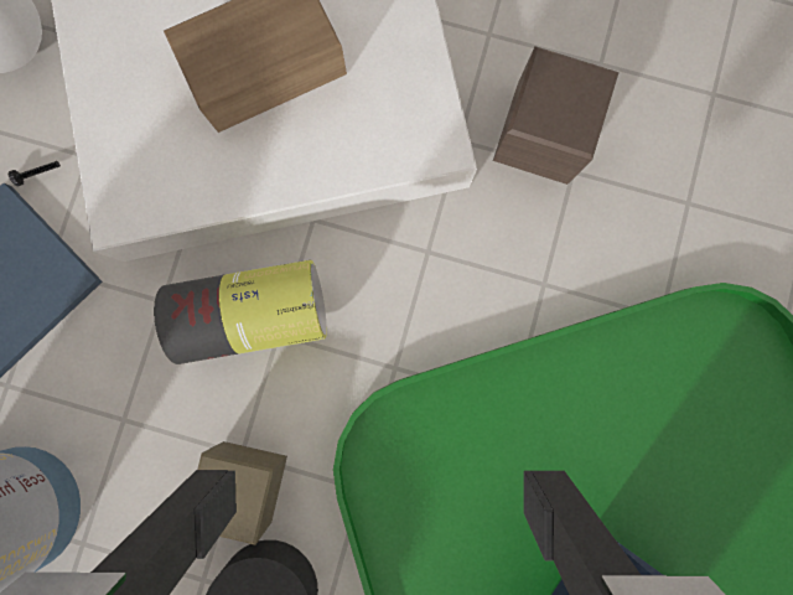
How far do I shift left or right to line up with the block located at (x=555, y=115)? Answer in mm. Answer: right: 66
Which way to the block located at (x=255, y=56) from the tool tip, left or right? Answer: left
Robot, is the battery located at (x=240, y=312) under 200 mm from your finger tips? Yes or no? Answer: yes
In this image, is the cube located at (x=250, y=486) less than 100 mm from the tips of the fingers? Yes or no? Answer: yes
